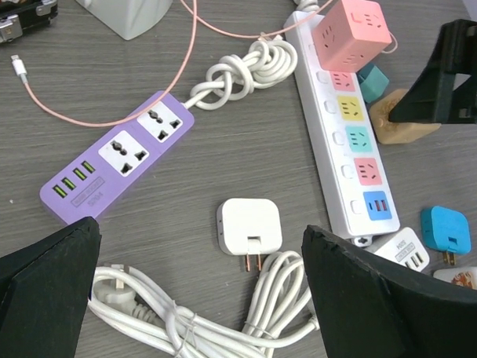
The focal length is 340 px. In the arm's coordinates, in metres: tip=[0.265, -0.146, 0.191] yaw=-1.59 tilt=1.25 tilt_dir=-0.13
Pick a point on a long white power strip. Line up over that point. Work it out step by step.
Long white power strip: pixel (350, 166)
Going straight down, the gripper lands at: (142, 273)
Gap right in the image ≈ 0.227 m
Gap up in the image ≈ 0.126 m
Image right, in the arm's axes = (cos(yaw), sin(yaw)) = (cos(-1.59), sin(-1.59)) = (-0.019, -1.000)
Image up, in the arm's axes = (-sin(yaw), cos(yaw)) = (1.000, -0.019)
Move = gap right × image right + gap up × image up = 0.227 × (-0.019, -1.000) + 0.126 × (1.000, -0.019) = (0.122, -0.229) m
Goal = tip + move = (0.265, -0.146) + (0.122, -0.229) = (0.387, -0.375) m
Length of the move = √(0.122² + (-0.229)²) = 0.259 m
Already lined up (within 0.02 m)? 0.259 ≥ 0.02, so no
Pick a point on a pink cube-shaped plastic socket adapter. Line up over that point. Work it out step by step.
Pink cube-shaped plastic socket adapter: pixel (350, 34)
Going straight down, the gripper lands at: (142, 273)
Gap right in the image ≈ 0.202 m
Gap up in the image ≈ 0.261 m
Image right, in the arm's axes = (cos(yaw), sin(yaw)) = (cos(-1.59), sin(-1.59)) = (-0.019, -1.000)
Image up, in the arm's axes = (-sin(yaw), cos(yaw)) = (1.000, -0.019)
Move = gap right × image right + gap up × image up = 0.202 × (-0.019, -1.000) + 0.261 × (1.000, -0.019) = (0.257, -0.207) m
Goal = tip + move = (0.265, -0.146) + (0.257, -0.207) = (0.522, -0.353) m
Length of the move = √(0.257² + (-0.207)²) = 0.330 m
Already lined up (within 0.02 m)? 0.330 ≥ 0.02, so no
